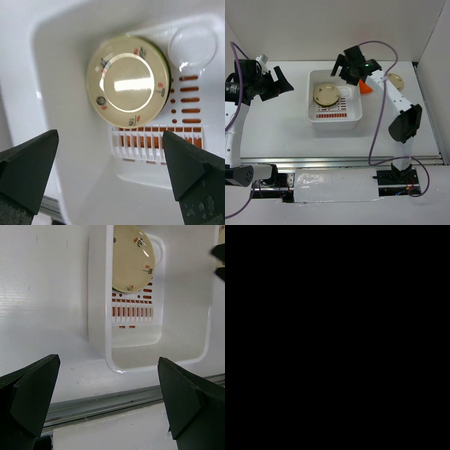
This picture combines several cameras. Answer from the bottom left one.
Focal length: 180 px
<question>My fingers vs the bin at (98, 319): how far apart, left to right?
[1] left 2.6cm
[2] right 2.6cm</question>
<answer>[1]</answer>
<question>How far away along the pointing direction is the bin at (98, 319) from the gripper fingertips?
[1] 31.1cm
[2] 16.9cm
[3] 9.2cm</question>
<answer>[2]</answer>
